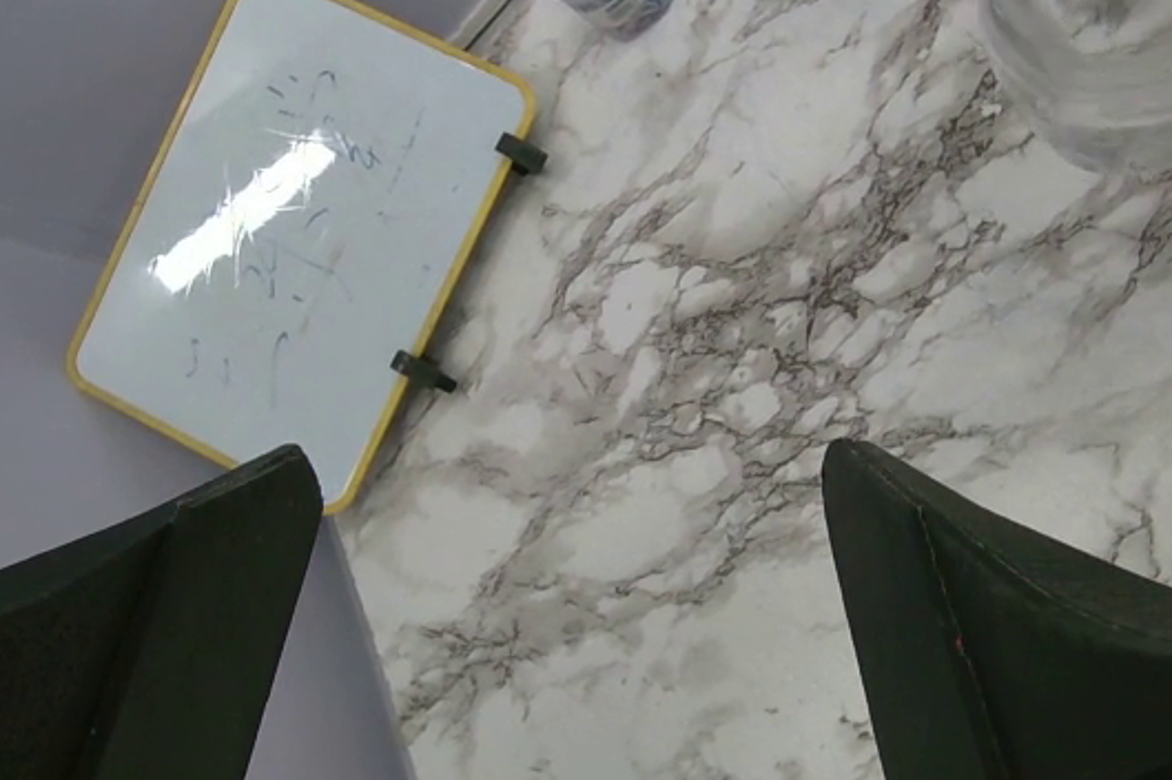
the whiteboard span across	21.2 centimetres.
